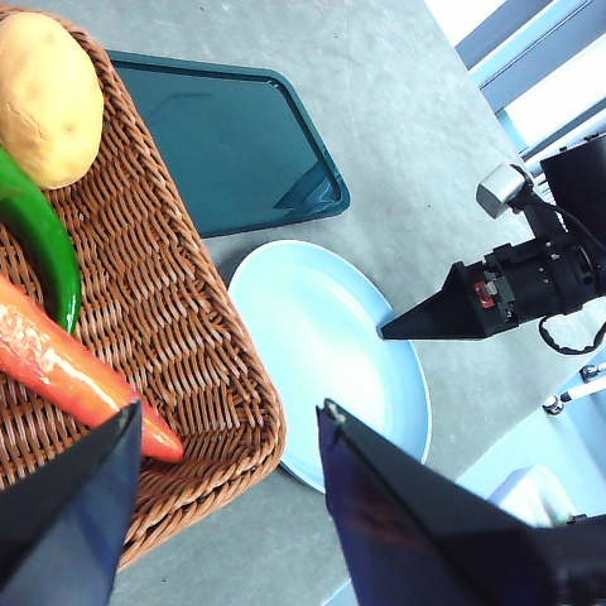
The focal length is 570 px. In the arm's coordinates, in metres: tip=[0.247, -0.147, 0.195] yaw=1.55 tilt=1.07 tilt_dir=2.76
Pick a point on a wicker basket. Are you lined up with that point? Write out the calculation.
Wicker basket: pixel (186, 316)
Where the gripper would land if it went straight down: (12, 556)
Error right in the picture ≈ 0.060 m
Error up in the picture ≈ 0.127 m
Picture right, in the arm's axes = (cos(yaw), sin(yaw)) = (cos(1.55), sin(1.55)) = (0.021, 1.000)
Picture up, in the arm's axes = (-sin(yaw), cos(yaw)) = (-1.000, 0.021)
Move = error right · picture right + error up · picture up = 0.060 · (0.021, 1.000) + 0.127 · (-1.000, 0.021) = (-0.126, 0.063) m
New position = tip + move = (0.247, -0.147) + (-0.126, 0.063) = (0.121, -0.084) m
Distance to move = √((-0.126)² + 0.063²) = 0.141 m
Lined up (within 0.02 m)? 0.141 ≥ 0.02, so no
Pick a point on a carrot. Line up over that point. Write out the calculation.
Carrot: pixel (43, 356)
Where the gripper would land if it went straight down: (12, 556)
Error right in the picture ≈ -0.015 m (measured in the arm's xy plane; from this camera angle, the point appears right of the landing spot)
Error up in the picture ≈ 0.077 m
Picture right, in the arm's axes = (cos(yaw), sin(yaw)) = (cos(1.55), sin(1.55)) = (0.021, 1.000)
Picture up, in the arm's axes = (-sin(yaw), cos(yaw)) = (-1.000, 0.021)
Move = error right · picture right + error up · picture up = -0.015 · (0.021, 1.000) + 0.077 · (-1.000, 0.021) = (-0.077, -0.013) m
New position = tip + move = (0.247, -0.147) + (-0.077, -0.013) = (0.170, -0.160) m
Distance to move = √((-0.077)² + (-0.013)²) = 0.078 m
Lined up before the move (within 0.02 m)? 0.078 ≥ 0.02, so no
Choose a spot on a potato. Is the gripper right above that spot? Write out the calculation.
Potato: pixel (43, 95)
Where the gripper would land if it went straight down: (12, 556)
Error right in the picture ≈ -0.048 m (measured in the arm's xy plane; from this camera angle, the point appears right of the landing spot)
Error up in the picture ≈ 0.205 m
Picture right, in the arm's axes = (cos(yaw), sin(yaw)) = (cos(1.55), sin(1.55)) = (0.021, 1.000)
Picture up, in the arm's axes = (-sin(yaw), cos(yaw)) = (-1.000, 0.021)
Move = error right · picture right + error up · picture up = -0.048 · (0.021, 1.000) + 0.205 · (-1.000, 0.021) = (-0.206, -0.044) m
New position = tip + move = (0.247, -0.147) + (-0.206, -0.044) = (0.041, -0.191) m
Distance to move = √((-0.206)² + (-0.044)²) = 0.211 m
Lined up (within 0.02 m)? 0.211 ≥ 0.02, so no
